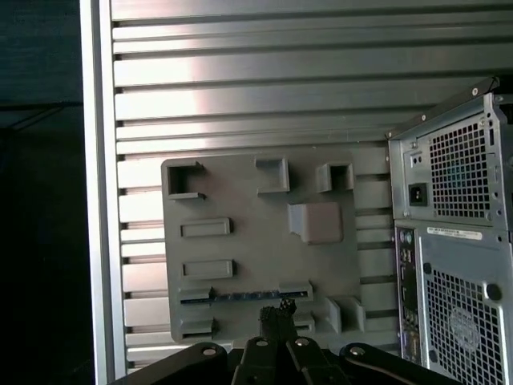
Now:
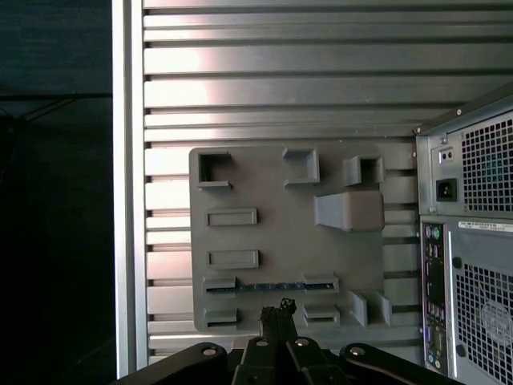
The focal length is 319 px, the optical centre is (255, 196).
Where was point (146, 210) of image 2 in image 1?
[120, 223]
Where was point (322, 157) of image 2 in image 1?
[295, 165]
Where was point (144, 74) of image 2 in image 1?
[115, 86]
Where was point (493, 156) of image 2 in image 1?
[457, 162]
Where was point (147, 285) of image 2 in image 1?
[124, 297]
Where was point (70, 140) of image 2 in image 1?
[60, 149]
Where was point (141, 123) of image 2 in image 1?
[113, 136]
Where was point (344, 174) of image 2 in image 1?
[317, 181]
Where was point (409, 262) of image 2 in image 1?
[386, 267]
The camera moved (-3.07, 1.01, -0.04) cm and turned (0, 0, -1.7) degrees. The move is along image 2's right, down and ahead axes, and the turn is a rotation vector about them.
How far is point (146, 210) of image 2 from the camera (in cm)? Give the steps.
Same point in image 1: (120, 223)
Lens distortion: small
Corrected for the turn = (120, 223) rotated by (0, 0, 1.7) degrees = (119, 219)
Disparity in x = 119 − 146 = -27 px
Pixels from centre = 119 − 255 = -136 px
Depth = (focal length × move right − pixels from centre × move ahead) / disparity = (319 × (-3.07) − (-136) × (-0.04)) / (-27) = (-979.33 − 5.44) / (-27) = -984.77 / (-27) = 36.5 cm
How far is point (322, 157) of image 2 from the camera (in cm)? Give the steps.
Same point in image 1: (295, 165)
Lens distortion: small
Corrected for the turn = (295, 165) rotated by (0, 0, 1.7) degrees = (296, 166)
Disparity in x = 296 − 322 = -26 px
Pixels from centre = 296 − 255 = 41 px
Depth = (focal length × move right − pixels from centre × move ahead) / disparity = (319 × (-3.07) − 41 × (-0.04)) / (-26) = (-979.33 − (-1.64)) / (-26) = -977.69 / (-26) = 37.6 cm
